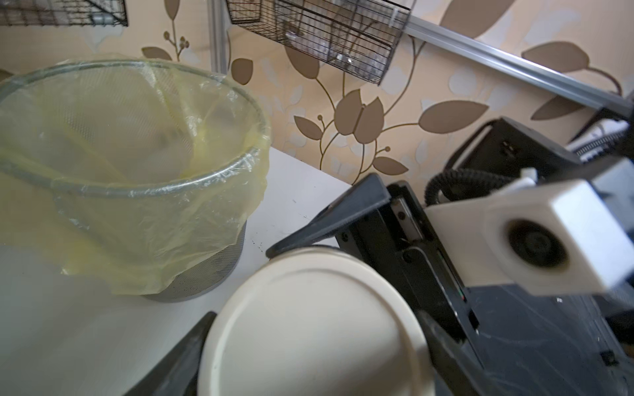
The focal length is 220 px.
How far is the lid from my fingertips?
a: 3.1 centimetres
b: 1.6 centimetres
b
